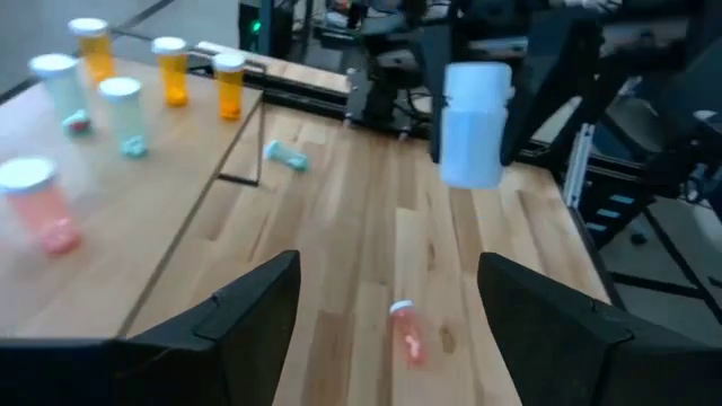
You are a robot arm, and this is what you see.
If the gripper were directly over the pink-red bottle at (404, 319) but should be over the white cap at (86, 27), which way should it shift to correct the error, right or left? Answer: left
To shift a zoomed-in viewing window from the pink-red bottle at (404, 319) over to the white cap at (86, 27), would the window move right or left? Answer: left
With focus locked on the pink bottle at (28, 174), does the white cap at (86, 27) sit in front of the focus or behind the focus? Answer: behind the focus
If this picture were rotated 90 degrees counterclockwise, which of the pink bottle at (28, 174) or the white cap at (86, 27) would be further left? Answer: the white cap
